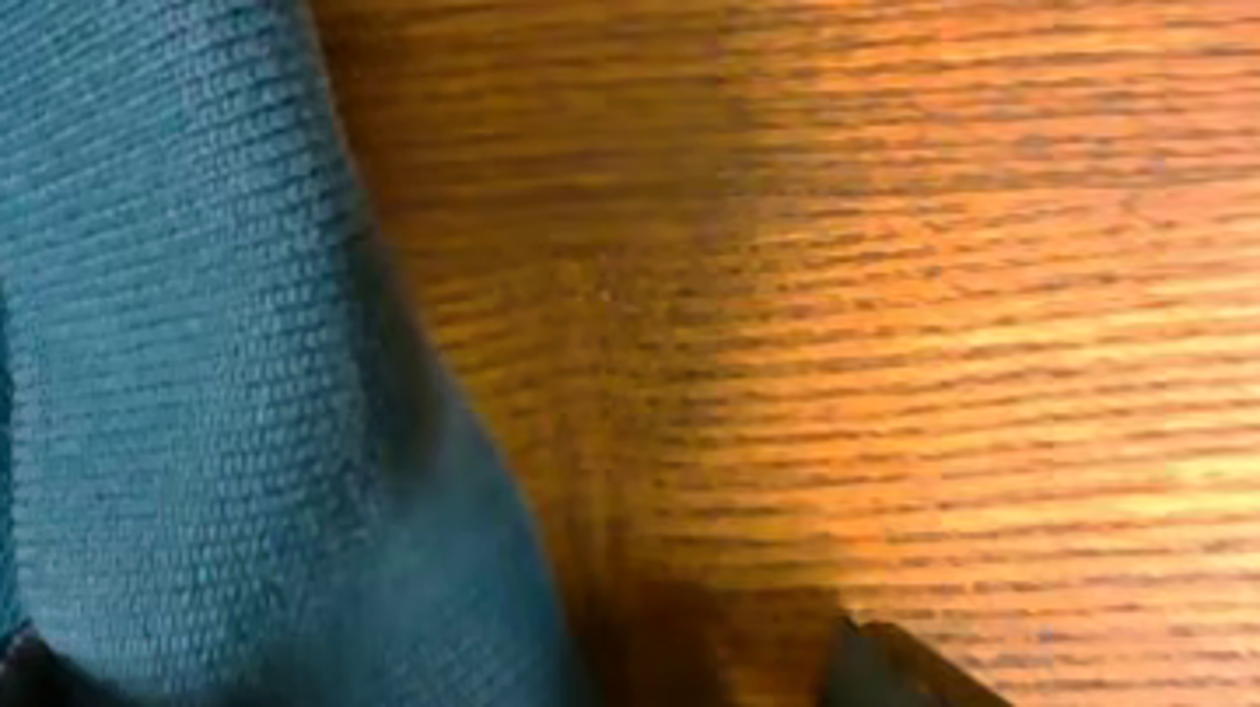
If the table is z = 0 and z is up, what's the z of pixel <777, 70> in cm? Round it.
0 cm
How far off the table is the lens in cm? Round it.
10 cm
